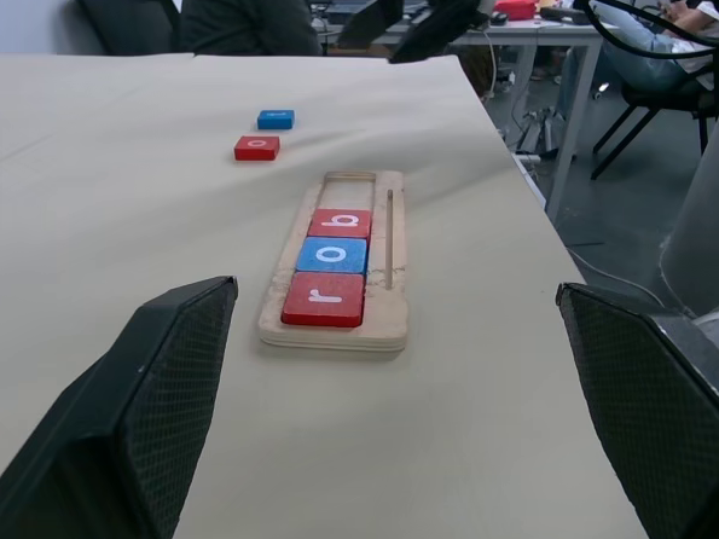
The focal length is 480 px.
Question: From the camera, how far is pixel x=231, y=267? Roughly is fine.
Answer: I'd estimate 23 centimeters.

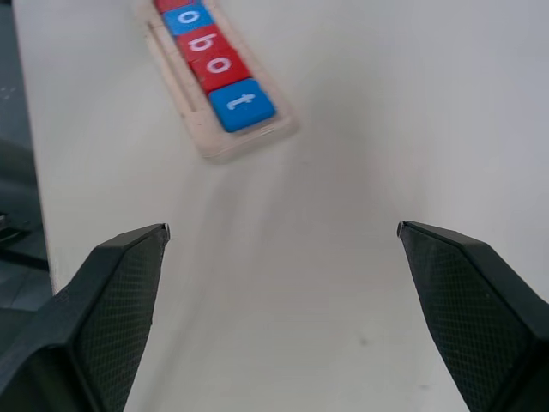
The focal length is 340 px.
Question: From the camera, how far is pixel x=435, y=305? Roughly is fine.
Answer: I'd estimate 8 centimeters.

